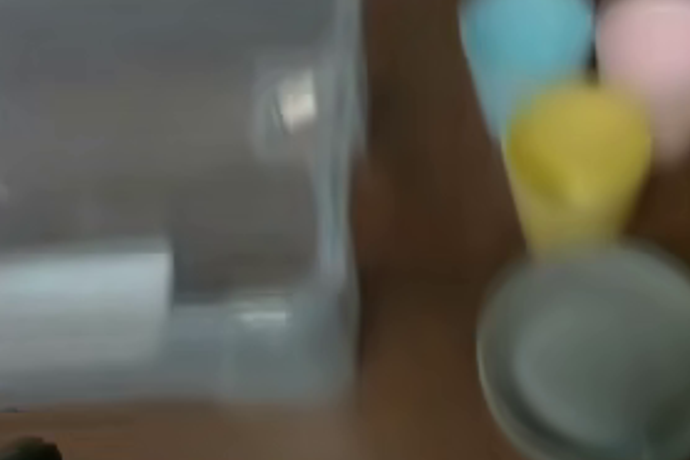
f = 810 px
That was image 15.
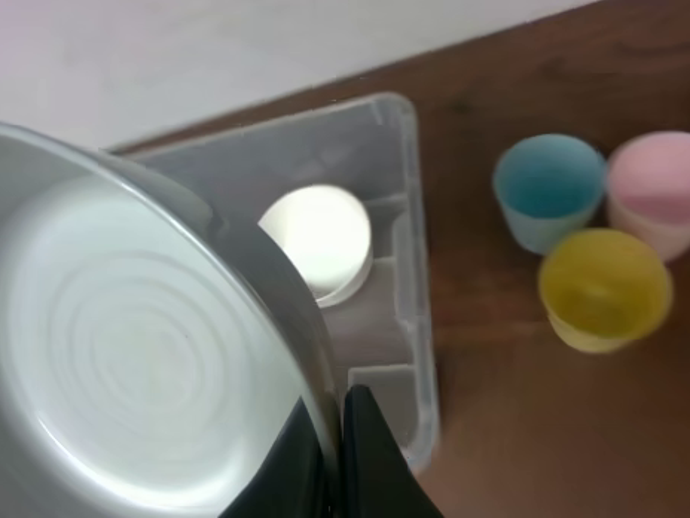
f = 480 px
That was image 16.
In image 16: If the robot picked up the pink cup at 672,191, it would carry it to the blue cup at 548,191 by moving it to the left in the frame.
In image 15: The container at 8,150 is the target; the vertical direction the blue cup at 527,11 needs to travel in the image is down.
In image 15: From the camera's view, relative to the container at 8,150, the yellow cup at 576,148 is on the right.
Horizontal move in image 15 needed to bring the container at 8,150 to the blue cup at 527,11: right.
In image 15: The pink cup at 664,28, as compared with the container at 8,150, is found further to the right in the image.
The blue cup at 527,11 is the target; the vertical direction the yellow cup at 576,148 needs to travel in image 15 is up.
